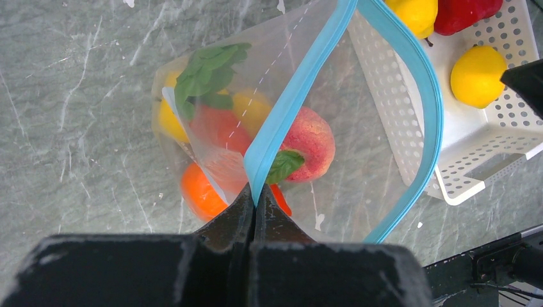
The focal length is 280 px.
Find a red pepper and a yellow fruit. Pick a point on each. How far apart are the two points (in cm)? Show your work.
Red pepper: pixel (460, 13), depth ~ 35.6 cm
Yellow fruit: pixel (478, 86), depth ~ 38.5 cm
Gap across the image ~ 9.9 cm
Depth gap = 38.5 - 35.6 = 2.9 cm
Straight-line distance = sqrt(gap across the image**2 + depth gap**2) = sqrt(9.9**2 + 2.9**2) = 10.3 cm
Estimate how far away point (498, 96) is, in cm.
39.6
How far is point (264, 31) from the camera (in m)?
0.341
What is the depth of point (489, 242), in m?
0.484
